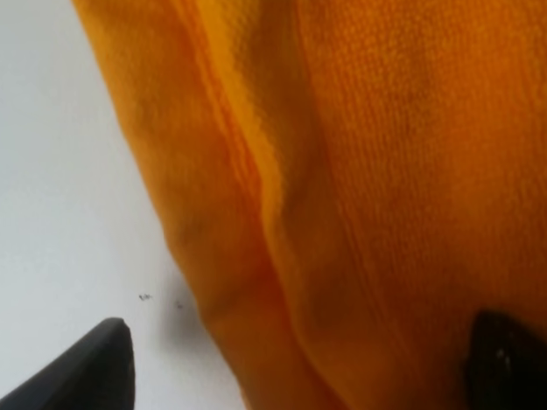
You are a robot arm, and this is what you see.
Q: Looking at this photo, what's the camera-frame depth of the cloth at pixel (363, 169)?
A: 10.7 cm
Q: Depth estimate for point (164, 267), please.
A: 14.4 cm
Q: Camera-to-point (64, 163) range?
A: 14.3 cm
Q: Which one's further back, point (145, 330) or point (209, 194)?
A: point (145, 330)
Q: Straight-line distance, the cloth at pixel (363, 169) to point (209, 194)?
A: 3.2 cm
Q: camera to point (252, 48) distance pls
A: 10.1 cm
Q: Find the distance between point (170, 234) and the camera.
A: 11.5 cm
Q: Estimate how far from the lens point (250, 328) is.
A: 11.6 cm
